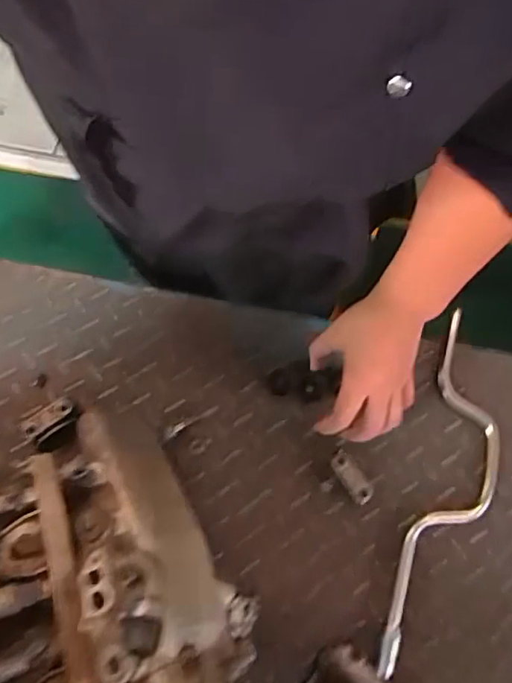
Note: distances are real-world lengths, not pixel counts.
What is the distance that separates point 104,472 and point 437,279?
0.345 metres

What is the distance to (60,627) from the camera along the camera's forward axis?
0.495 meters

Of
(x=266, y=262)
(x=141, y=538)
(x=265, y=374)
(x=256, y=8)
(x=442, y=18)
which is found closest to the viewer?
(x=442, y=18)

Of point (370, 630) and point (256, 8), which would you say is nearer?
point (256, 8)

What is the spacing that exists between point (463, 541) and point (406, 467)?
103 millimetres

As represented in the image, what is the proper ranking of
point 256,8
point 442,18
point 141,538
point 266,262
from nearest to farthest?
point 442,18, point 256,8, point 141,538, point 266,262

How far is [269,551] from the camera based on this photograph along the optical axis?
0.633m

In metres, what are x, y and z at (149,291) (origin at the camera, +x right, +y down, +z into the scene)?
(-0.135, -0.064, 0.709)

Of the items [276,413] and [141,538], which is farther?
[276,413]

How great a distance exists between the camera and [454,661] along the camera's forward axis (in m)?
0.610

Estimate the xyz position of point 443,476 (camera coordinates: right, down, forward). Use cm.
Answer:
(21.6, 15.5, 64.7)

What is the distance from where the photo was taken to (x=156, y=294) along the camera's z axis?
707 mm

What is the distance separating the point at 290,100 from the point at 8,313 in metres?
0.560

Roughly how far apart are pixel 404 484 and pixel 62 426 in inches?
15.65

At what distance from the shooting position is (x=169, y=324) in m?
0.696

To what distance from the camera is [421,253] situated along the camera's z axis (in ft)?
1.570

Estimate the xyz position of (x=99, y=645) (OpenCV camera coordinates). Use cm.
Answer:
(-11.6, 22.5, 43.1)

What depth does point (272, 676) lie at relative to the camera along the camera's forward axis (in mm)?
598

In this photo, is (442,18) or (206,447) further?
(206,447)

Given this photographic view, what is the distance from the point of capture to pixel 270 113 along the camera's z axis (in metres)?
0.236

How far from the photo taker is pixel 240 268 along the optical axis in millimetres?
613

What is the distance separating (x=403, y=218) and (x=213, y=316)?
11.09 inches

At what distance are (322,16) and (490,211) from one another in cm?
26.3
